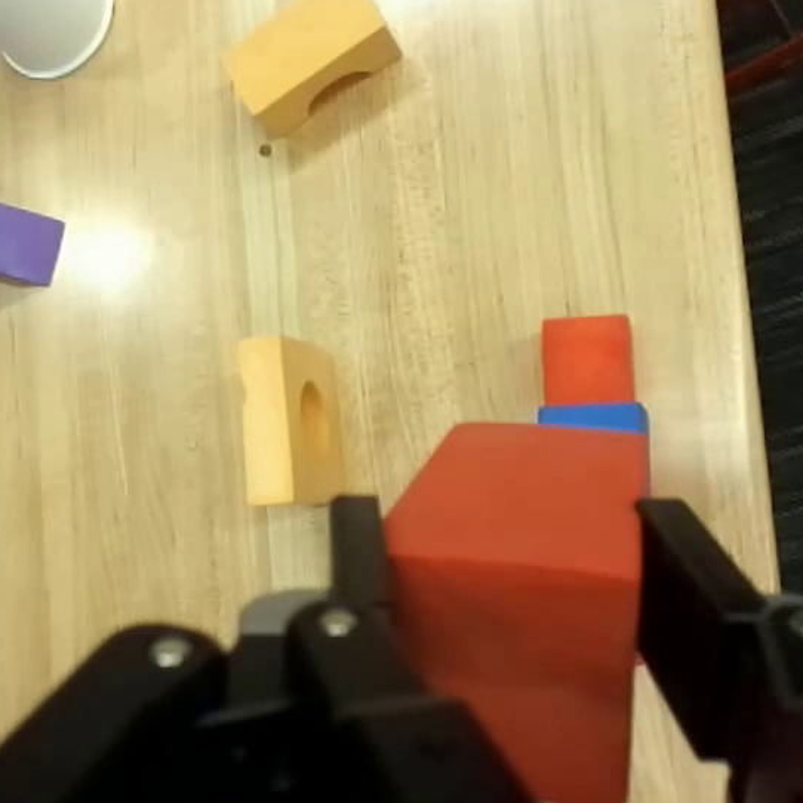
With fake shallow focus locked on the nearest part of the scene, which of the yellow arch or the red block at (516, 612) would look softer?
=> The yellow arch
Mirror the photo across its vertical centre line. From the red block at (516, 612), which way is the yellow arch now, left or right?
=> Right
A vertical line sweeps across the photo from right to left. Which does it reach last, the red block at (516, 612) or the yellow arch?
=> The yellow arch
Suppose the red block at (516, 612) were placed in the yellow arch's spot. Would it appear larger in the camera image than it does now?
=> No
